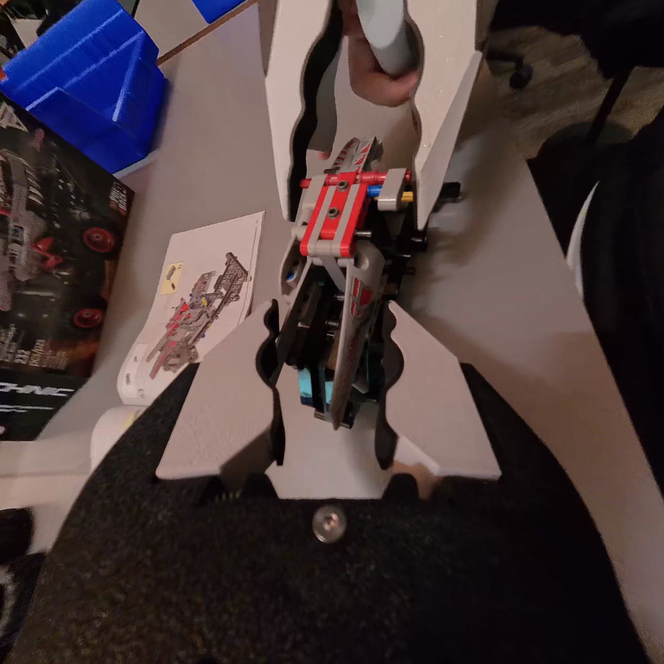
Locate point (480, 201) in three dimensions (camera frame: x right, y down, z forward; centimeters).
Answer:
(10.8, -9.5, 20.3)

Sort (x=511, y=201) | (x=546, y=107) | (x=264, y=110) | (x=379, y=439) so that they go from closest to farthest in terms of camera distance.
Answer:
(x=379, y=439) < (x=511, y=201) < (x=264, y=110) < (x=546, y=107)

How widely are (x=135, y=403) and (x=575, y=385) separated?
0.334m

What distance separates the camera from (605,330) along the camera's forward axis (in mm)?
172

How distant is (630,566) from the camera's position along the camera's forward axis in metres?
0.125

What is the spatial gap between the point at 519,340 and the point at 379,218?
0.367 ft

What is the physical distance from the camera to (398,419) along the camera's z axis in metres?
0.074

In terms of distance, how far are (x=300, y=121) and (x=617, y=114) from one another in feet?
4.567

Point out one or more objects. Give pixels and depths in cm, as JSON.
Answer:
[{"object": "lego model", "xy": [334, 273], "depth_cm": 13.2}]

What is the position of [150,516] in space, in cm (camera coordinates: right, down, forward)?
(-3.5, 3.6, 5.4)

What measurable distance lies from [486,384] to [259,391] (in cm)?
6.8

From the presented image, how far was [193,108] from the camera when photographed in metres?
0.399

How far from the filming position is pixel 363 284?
12.6 cm

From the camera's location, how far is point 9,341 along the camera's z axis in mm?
245

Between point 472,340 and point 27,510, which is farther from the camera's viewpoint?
point 27,510

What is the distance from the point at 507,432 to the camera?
0.233 feet

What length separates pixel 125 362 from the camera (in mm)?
266

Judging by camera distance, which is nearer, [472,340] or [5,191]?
[472,340]
